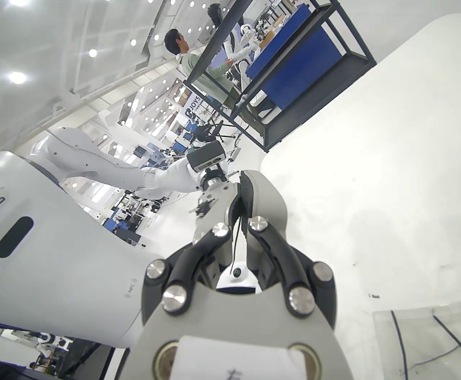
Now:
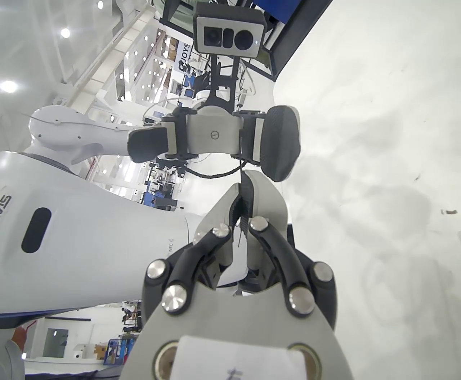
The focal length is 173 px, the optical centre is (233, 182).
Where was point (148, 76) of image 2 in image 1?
[154, 111]
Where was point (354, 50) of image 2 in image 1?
[324, 156]
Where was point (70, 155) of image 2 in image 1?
[65, 173]
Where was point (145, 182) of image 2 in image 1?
[113, 207]
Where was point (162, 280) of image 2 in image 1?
on the gripper
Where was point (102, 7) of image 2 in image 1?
[134, 45]
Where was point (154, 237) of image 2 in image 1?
[120, 272]
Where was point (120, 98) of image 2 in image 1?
[120, 122]
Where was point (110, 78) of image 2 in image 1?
[118, 102]
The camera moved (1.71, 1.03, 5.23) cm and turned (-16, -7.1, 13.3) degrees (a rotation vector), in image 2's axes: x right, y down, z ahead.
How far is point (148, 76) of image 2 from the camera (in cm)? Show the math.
Match in image 1: (154, 111)
Lens distortion: too large to triangulate
Depth by eye ≈ 510.4 cm
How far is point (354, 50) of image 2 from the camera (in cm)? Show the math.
Match in image 1: (324, 156)
Lens distortion: too large to triangulate
Depth by eye ≈ 27.4 cm
